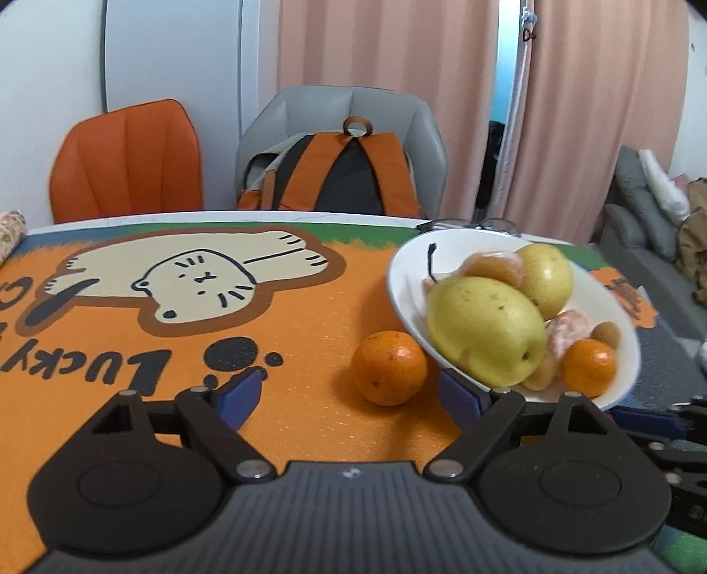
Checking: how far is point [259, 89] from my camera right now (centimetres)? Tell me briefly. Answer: The range from the camera to point [259, 89] is 81.3 cm.
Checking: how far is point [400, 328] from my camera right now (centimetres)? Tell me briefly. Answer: The range from the camera to point [400, 328] is 23.7 cm.
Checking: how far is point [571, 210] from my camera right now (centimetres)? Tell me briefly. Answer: The range from the camera to point [571, 210] is 148.0 cm.
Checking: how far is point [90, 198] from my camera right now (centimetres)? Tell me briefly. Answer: The range from the camera to point [90, 198] is 68.4 cm.
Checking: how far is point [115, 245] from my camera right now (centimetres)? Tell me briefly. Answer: The range from the camera to point [115, 245] is 31.6 cm.
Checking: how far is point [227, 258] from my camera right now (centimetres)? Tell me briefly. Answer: The range from the camera to point [227, 258] is 30.0 cm.
